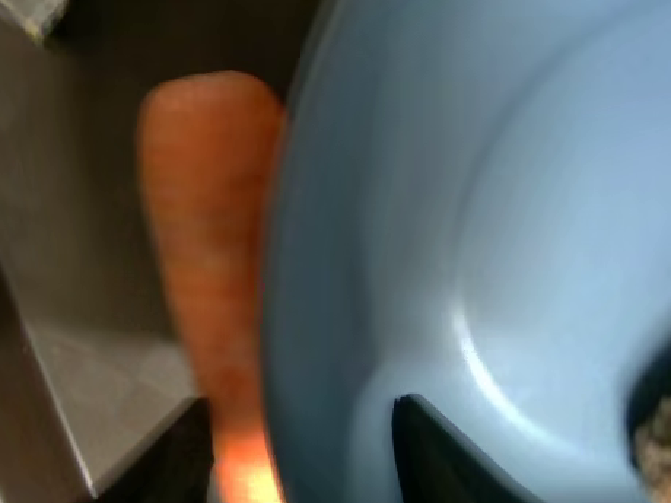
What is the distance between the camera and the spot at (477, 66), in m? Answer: about 0.092 m
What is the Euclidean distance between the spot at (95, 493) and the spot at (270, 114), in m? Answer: about 0.106 m
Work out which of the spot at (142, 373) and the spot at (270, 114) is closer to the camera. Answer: the spot at (270, 114)
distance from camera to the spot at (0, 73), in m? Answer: about 0.094 m
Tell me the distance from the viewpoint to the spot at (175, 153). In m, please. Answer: about 0.088 m
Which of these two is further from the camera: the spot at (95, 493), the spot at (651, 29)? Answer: the spot at (95, 493)
